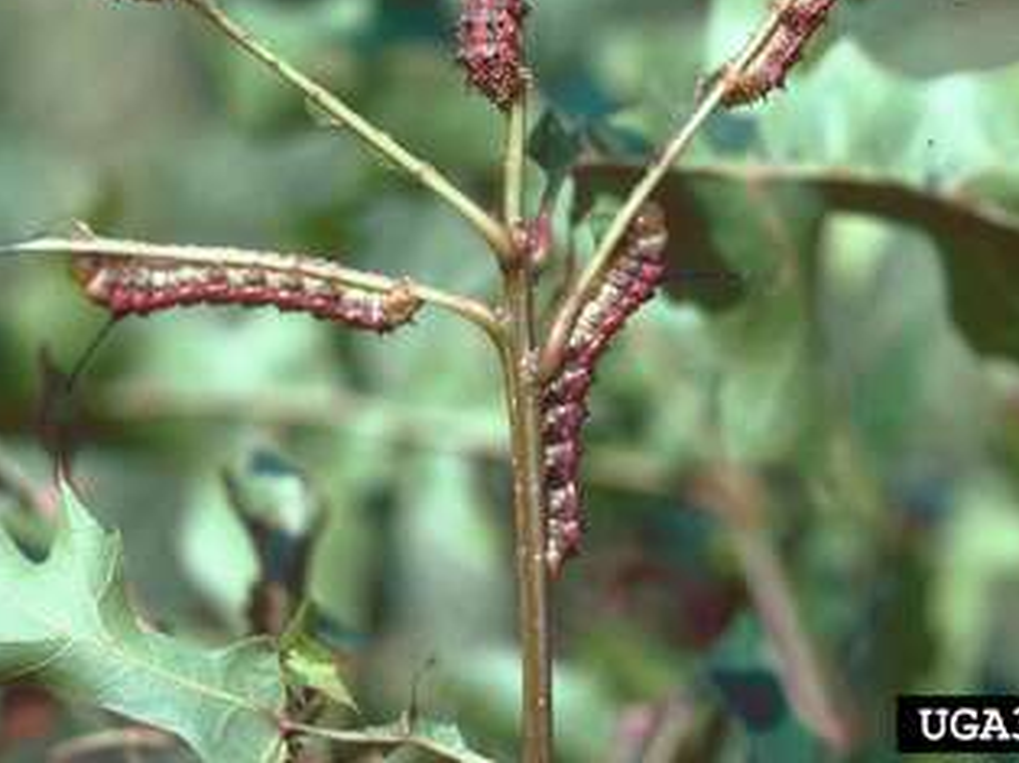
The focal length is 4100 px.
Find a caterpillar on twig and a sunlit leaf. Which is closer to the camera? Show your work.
Caterpillar on twig: at (582, 371), depth ≈ 42.6 cm
Sunlit leaf: at (962, 170), depth ≈ 55.7 cm
Compare the depths: 42.6 < 55.7
Closer to the camera: caterpillar on twig
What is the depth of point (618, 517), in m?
0.69
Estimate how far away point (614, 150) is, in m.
0.51
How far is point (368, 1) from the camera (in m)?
0.67
